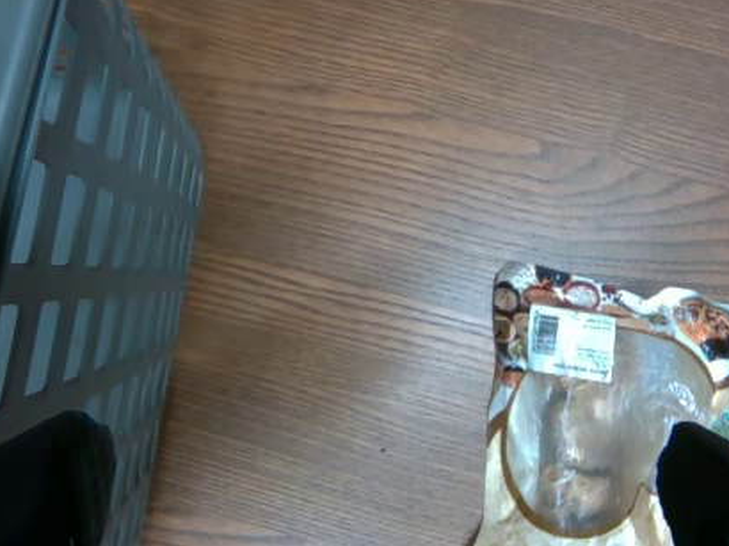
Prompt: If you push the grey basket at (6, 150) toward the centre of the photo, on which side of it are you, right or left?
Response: left

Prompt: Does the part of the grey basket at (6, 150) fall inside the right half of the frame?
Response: no

